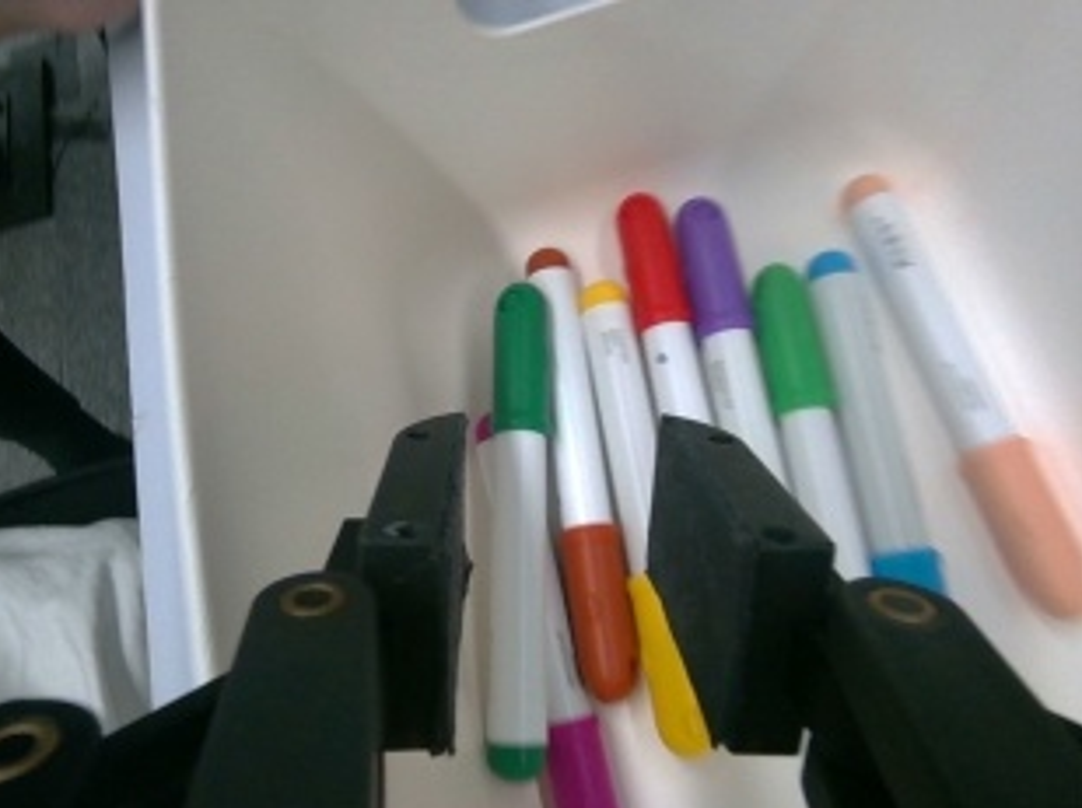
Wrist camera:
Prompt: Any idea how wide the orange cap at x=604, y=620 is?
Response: 1.5 centimeters

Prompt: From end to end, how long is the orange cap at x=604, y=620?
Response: 4.5 centimeters

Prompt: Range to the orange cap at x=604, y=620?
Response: 20.0 centimeters

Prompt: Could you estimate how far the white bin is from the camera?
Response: 18.5 centimeters

